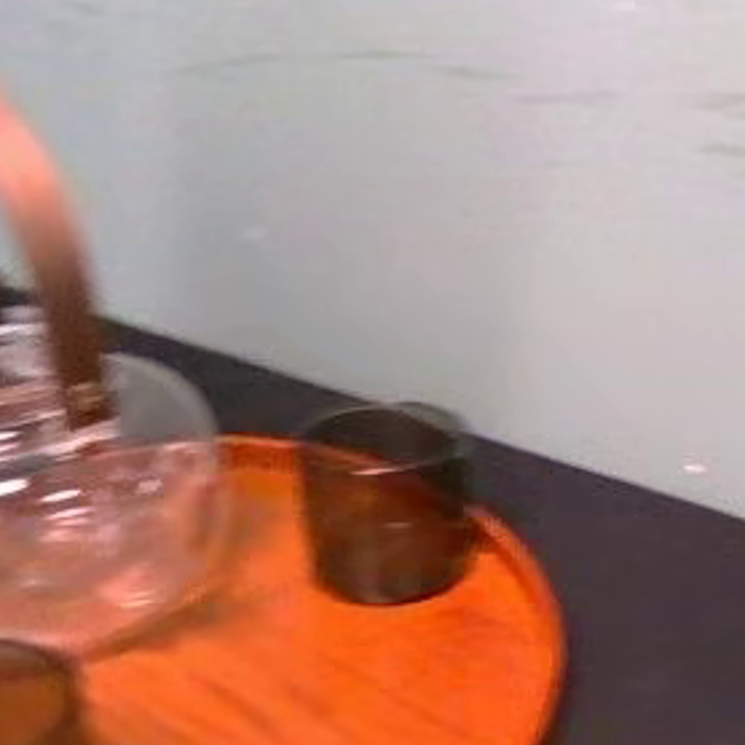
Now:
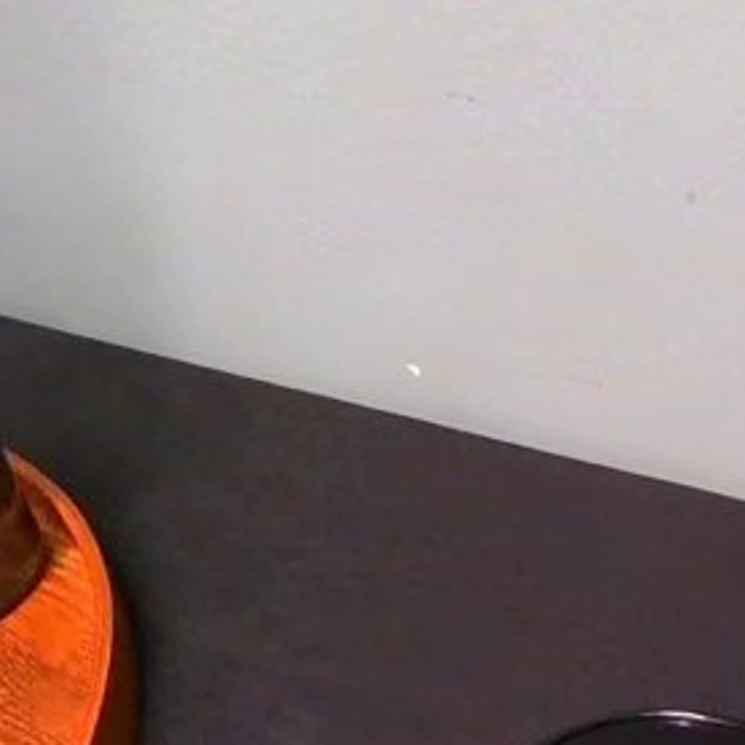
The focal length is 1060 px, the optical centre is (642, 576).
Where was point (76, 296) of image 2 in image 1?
[436, 392]
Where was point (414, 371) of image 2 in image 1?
[695, 469]
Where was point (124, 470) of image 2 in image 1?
[497, 512]
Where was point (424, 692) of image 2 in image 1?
[743, 666]
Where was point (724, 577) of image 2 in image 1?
out of view
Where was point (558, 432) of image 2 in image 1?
out of view
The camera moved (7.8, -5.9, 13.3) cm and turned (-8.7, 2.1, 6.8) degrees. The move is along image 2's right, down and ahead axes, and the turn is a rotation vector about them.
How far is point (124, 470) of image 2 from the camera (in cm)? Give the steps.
Same point in image 1: (497, 512)
Lens distortion: small
Without the rotation = (497, 512) rotated by (8.7, -2.1, -6.8) degrees = (437, 368)
Shift in x = 437 - 124 = 313 px
Pixels from centre = 437 - 642 = -205 px
Depth = (focal length * move right - pixels from centre * move ahead) / shift = (1060 * 7.8 - (-205) * 13.3) / 313 = (8268 - (-2726.5)) / 313 = 10994.5 / 313 = 35.1 cm
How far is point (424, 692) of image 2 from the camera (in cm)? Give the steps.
Same point in image 1: (743, 666)
Lens distortion: small
Without the rotation = (743, 666) rotated by (8.7, -2.1, -6.8) degrees = (704, 495)
Shift in x = 704 - 424 = 280 px
Pixels from centre = 704 - 642 = 62 px
Depth = (focal length * move right - pixels from centre * move ahead) / shift = (1060 * 7.8 - 62 * 13.3) / 280 = (8268 - 824.6) / 280 = 7443.4 / 280 = 26.6 cm
